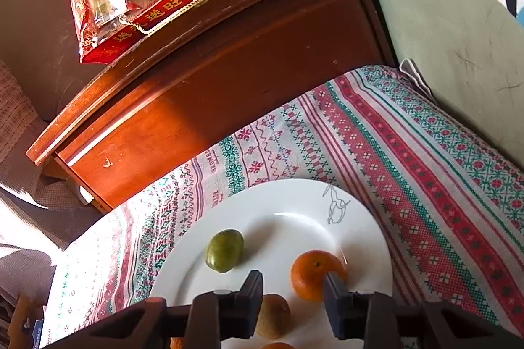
Width across the green fruit at 224,250, please.
1.1 inches
Pick the nearer of the green fruit at 224,250 and the brown fruit at 273,314.
the brown fruit
how far is it the plate at 294,199 to the brown fruit at 273,314
4.0 inches
